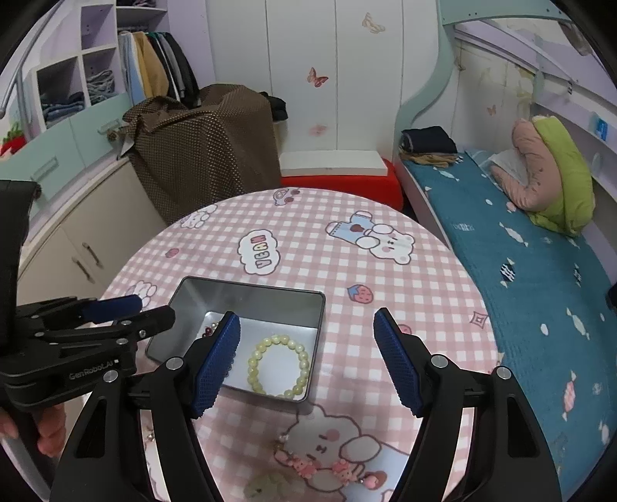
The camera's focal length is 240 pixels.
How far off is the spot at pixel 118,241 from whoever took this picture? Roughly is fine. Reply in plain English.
As far as I can tell, the spot at pixel 118,241 is 0.73m from the camera.

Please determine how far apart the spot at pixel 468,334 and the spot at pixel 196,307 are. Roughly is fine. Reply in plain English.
The spot at pixel 468,334 and the spot at pixel 196,307 are 0.31m apart.

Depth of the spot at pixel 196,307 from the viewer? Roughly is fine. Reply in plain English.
The distance from the camera to the spot at pixel 196,307 is 0.25m.

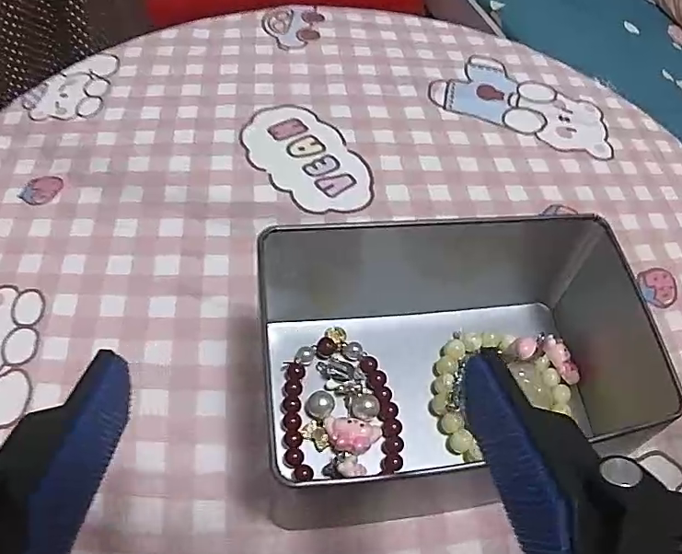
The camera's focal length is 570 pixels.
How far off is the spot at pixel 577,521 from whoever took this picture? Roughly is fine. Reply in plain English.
As far as I can tell, the spot at pixel 577,521 is 0.07m from the camera.

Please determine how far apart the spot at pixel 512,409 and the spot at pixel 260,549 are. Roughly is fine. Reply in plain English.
The spot at pixel 512,409 and the spot at pixel 260,549 are 0.14m apart.

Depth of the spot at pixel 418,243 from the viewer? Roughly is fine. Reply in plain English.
The distance from the camera to the spot at pixel 418,243 is 0.22m.

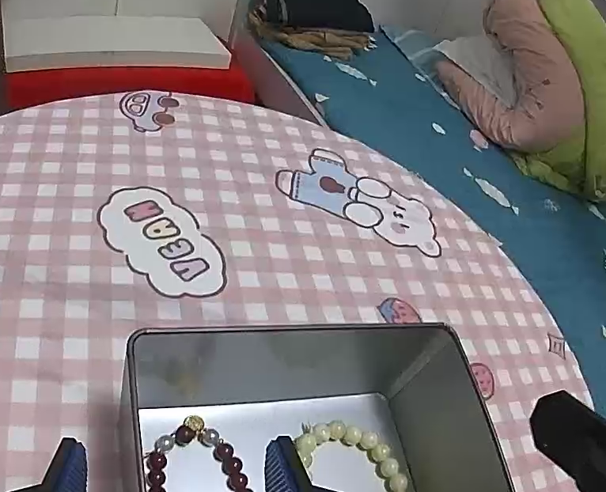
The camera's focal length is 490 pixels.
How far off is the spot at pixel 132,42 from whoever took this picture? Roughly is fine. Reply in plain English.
As far as I can tell, the spot at pixel 132,42 is 1.21m from the camera.

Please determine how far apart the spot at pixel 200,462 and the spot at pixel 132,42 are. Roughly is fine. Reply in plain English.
The spot at pixel 200,462 and the spot at pixel 132,42 are 1.28m apart.

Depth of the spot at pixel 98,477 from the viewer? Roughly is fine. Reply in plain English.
The distance from the camera to the spot at pixel 98,477 is 0.18m.

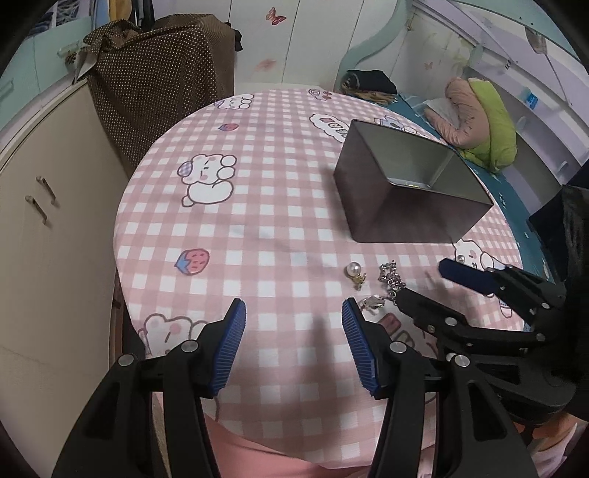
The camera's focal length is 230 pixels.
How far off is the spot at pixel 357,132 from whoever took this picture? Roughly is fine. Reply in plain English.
As far as I can tell, the spot at pixel 357,132 is 0.17m from the camera.

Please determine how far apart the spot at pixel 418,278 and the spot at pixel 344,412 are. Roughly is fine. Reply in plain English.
The spot at pixel 418,278 and the spot at pixel 344,412 are 0.13m apart.

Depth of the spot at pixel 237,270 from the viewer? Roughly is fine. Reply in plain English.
The distance from the camera to the spot at pixel 237,270 is 0.16m.

